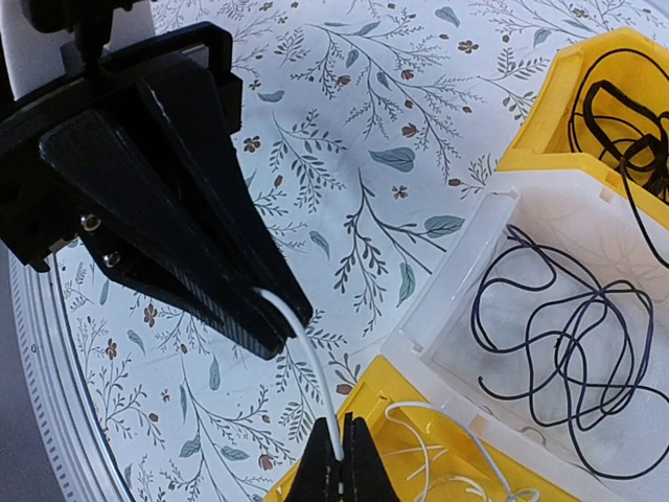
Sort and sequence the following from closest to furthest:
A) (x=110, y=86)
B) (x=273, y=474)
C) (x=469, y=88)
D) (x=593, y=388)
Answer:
(x=110, y=86), (x=593, y=388), (x=273, y=474), (x=469, y=88)

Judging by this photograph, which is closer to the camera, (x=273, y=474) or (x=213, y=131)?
(x=213, y=131)

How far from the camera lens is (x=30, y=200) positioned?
0.238ft

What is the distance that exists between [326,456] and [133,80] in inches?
4.28

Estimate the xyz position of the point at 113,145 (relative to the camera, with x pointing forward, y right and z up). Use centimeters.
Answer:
(7.1, -5.3, 2.4)

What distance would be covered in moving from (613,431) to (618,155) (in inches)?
6.99

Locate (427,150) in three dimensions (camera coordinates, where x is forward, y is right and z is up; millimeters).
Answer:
(239, 64, 69)

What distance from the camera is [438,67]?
0.254 meters

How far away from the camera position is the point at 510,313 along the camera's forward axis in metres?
0.194

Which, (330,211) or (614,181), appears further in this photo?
(330,211)

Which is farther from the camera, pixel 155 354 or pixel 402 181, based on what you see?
pixel 155 354

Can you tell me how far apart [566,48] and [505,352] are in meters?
0.206

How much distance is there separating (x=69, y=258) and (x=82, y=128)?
1.176 ft

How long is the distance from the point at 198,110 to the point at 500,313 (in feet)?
0.623

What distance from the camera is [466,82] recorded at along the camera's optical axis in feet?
0.799

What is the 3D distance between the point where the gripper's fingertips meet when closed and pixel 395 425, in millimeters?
120

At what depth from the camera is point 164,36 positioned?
98 millimetres

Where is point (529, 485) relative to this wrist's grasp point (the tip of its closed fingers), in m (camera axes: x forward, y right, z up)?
(0.011, 0.075, -0.041)

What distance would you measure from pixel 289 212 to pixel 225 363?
0.120m

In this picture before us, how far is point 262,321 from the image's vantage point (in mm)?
81

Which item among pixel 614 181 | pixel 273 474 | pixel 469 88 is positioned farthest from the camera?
pixel 469 88

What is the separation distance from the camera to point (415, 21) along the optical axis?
27.3cm

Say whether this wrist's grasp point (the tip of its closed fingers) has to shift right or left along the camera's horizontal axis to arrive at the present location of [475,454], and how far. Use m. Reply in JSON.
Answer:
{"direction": "right", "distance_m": 0.052}

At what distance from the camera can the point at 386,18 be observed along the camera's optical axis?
284mm

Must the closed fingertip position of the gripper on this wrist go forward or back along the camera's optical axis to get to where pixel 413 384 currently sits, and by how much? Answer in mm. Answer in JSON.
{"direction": "forward", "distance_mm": 53}

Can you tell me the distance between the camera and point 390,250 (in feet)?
0.748

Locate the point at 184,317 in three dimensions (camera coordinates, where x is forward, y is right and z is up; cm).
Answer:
(26.1, -12.0, -5.4)
